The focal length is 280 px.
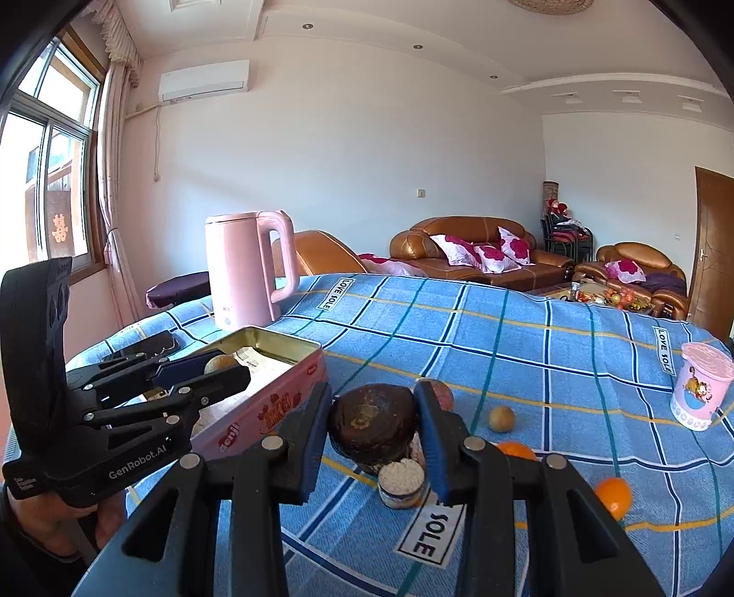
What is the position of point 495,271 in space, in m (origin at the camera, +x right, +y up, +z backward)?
(1.134, 0.404, -2.351)

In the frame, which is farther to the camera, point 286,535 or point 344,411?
point 286,535

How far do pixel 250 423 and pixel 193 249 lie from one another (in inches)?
91.62

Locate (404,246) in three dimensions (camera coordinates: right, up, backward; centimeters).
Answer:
(31.5, 64.1, -253.8)

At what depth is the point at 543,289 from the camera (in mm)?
2464

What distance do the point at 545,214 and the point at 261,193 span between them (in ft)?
11.959

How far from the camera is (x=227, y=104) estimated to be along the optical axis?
65.84 inches

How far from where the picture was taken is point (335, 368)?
14.35 inches

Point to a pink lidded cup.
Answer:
(702, 391)

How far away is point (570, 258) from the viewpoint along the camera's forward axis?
2.830 metres

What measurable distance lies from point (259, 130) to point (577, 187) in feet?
13.884

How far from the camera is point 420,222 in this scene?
9.213 ft

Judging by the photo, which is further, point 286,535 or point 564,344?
point 564,344

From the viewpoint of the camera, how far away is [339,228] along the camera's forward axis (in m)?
2.496

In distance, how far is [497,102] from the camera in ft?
8.969

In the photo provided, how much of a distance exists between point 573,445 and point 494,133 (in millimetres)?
3952

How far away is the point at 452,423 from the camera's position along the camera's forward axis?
0.088m

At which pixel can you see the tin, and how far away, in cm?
[275, 404], 26.2 cm

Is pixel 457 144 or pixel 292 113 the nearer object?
pixel 292 113
